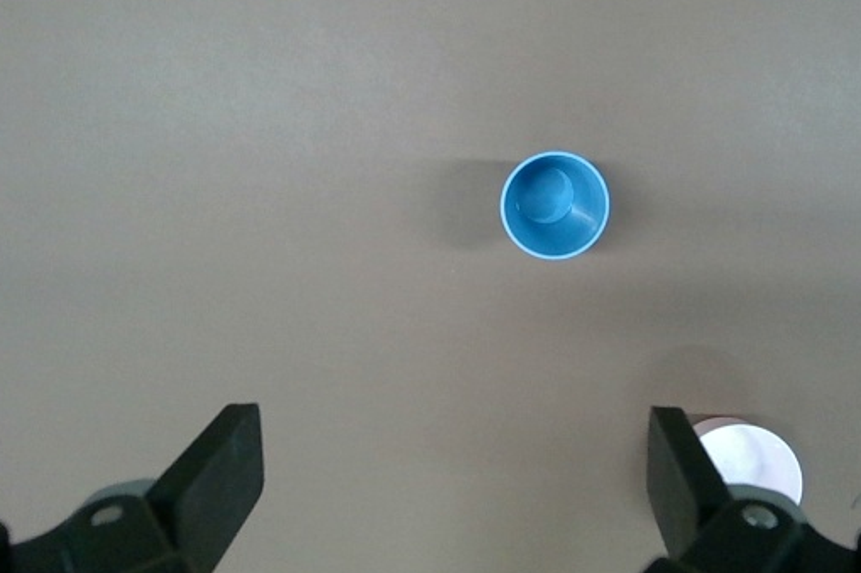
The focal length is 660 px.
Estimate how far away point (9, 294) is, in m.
0.606
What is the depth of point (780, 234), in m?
0.613
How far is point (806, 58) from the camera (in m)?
0.601
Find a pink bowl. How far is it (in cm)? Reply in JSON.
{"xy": [758, 462], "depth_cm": 61.3}
